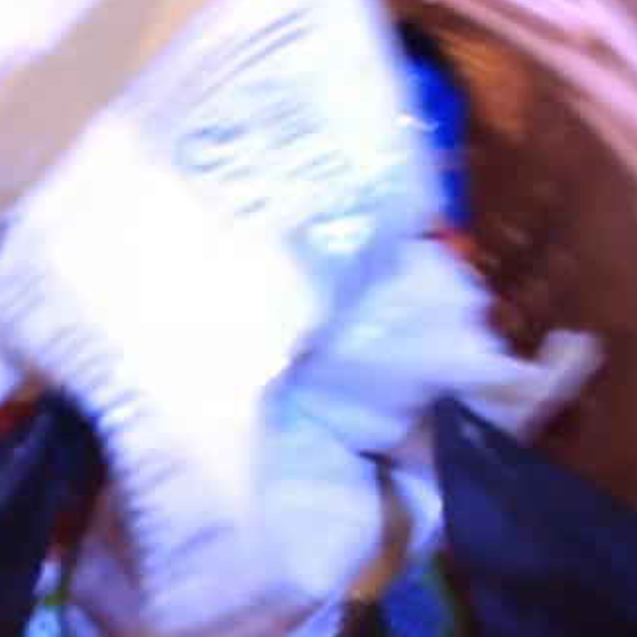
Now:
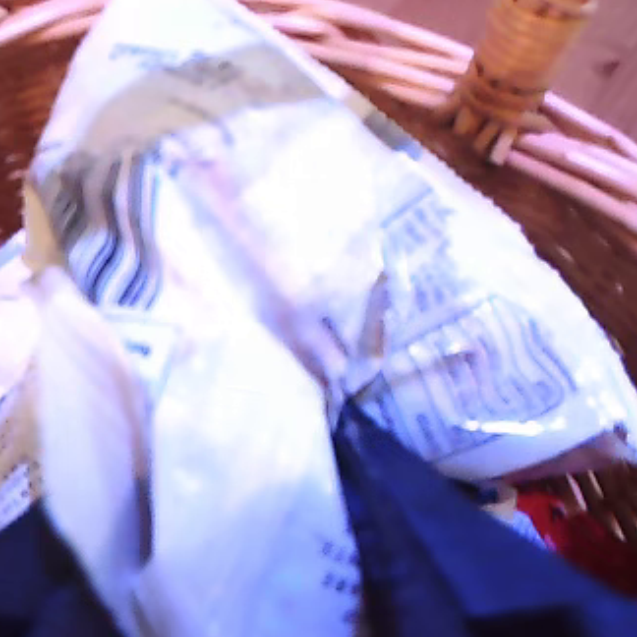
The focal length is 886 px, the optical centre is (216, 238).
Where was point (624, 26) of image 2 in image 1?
out of view
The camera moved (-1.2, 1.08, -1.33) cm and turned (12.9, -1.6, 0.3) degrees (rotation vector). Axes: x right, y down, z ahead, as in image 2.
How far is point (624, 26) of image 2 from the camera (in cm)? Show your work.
In image 1: out of view, so can't triangulate
Depth by eye ≈ 39.1 cm
